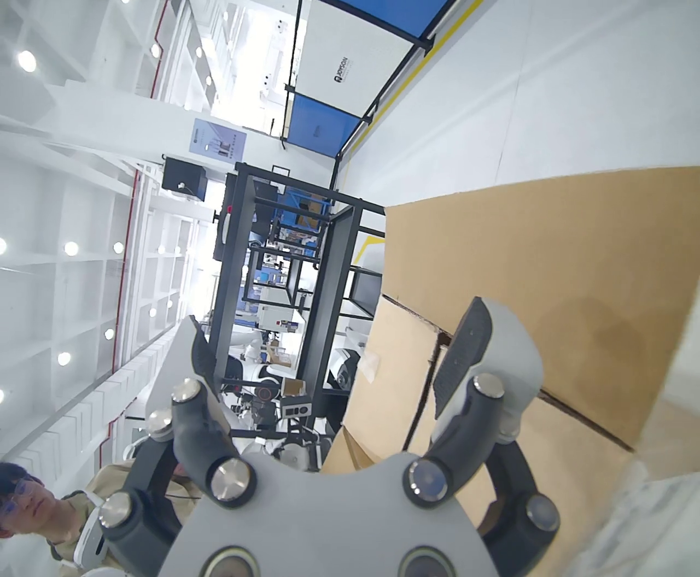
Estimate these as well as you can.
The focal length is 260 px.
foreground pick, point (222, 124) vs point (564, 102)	point (564, 102)
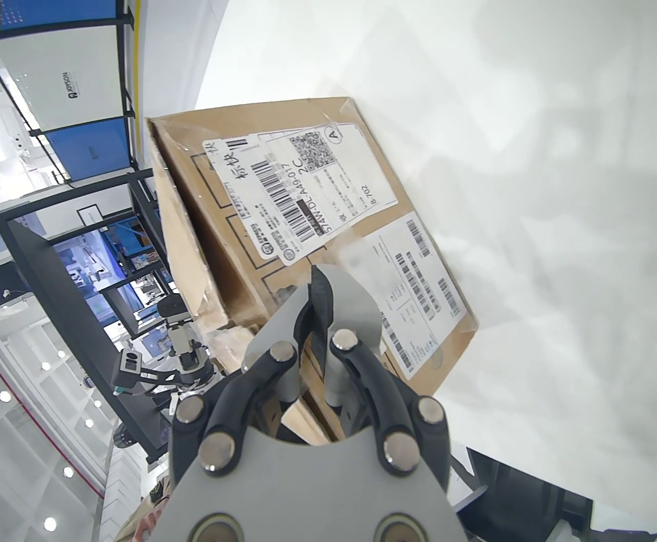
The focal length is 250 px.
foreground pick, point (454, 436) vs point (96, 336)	point (454, 436)
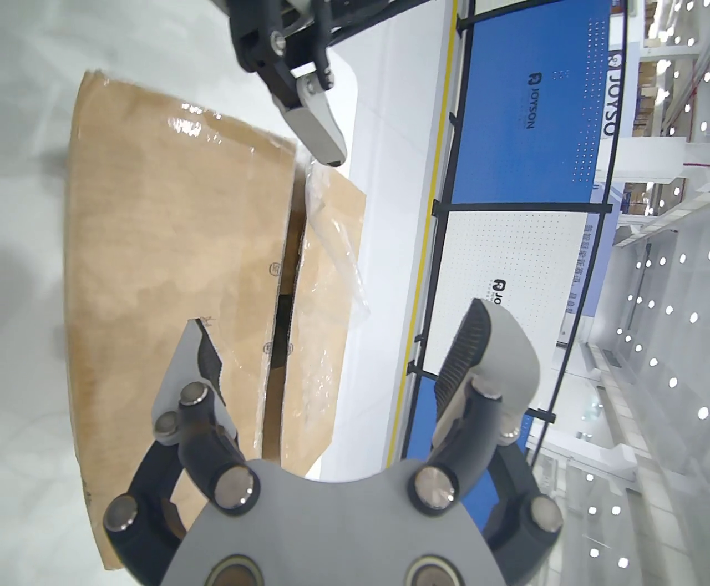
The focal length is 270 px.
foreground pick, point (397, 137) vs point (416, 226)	point (397, 137)
